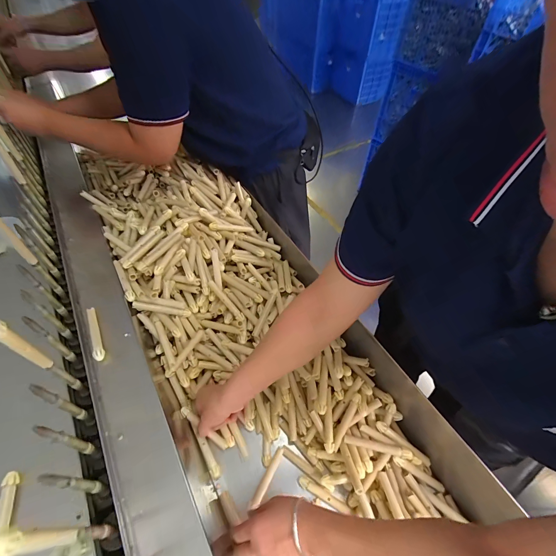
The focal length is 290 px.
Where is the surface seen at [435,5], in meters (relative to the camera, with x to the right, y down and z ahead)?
(0.675, -1.168, 1.256)

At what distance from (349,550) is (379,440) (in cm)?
21.8

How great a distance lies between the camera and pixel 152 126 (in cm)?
59.6

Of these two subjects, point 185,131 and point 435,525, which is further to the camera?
point 185,131

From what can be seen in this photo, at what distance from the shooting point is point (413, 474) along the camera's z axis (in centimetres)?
51.3

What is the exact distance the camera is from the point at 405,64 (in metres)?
1.471

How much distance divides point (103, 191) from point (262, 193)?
1.508 feet

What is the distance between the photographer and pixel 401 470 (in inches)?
20.31

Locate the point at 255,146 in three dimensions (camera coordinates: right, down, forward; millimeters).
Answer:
(-55, -318, 710)

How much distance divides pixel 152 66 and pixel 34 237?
16.67 inches

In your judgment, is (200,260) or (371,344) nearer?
(371,344)

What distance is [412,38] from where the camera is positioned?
1.389 meters

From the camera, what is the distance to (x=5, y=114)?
61.8 centimetres

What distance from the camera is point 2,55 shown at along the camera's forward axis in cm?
87.9

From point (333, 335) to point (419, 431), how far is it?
30.6 centimetres

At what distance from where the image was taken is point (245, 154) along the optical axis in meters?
0.715

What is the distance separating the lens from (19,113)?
0.621 meters

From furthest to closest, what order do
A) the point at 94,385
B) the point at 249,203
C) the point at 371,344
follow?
the point at 249,203 > the point at 371,344 > the point at 94,385

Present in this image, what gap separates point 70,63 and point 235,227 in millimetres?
847

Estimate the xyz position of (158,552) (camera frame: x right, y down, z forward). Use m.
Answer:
(-0.170, 0.389, 0.416)

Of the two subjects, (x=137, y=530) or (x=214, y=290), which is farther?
(x=214, y=290)

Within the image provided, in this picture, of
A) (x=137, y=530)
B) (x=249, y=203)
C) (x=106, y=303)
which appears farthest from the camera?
(x=106, y=303)

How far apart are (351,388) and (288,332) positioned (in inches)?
8.90
